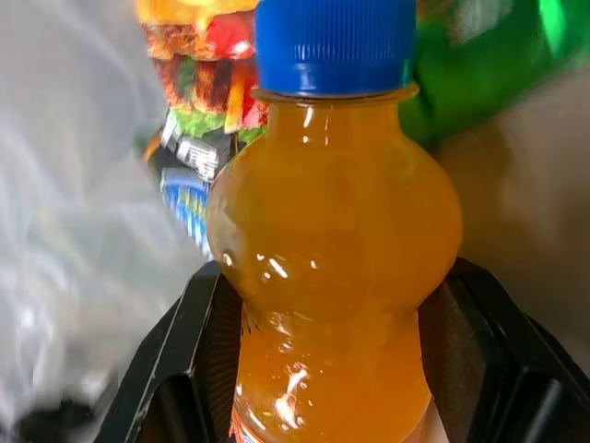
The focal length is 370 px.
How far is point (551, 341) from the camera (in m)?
0.062
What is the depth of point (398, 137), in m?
0.069
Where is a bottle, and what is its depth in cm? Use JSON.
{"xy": [333, 268], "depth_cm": 6.6}
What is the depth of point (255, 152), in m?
0.073
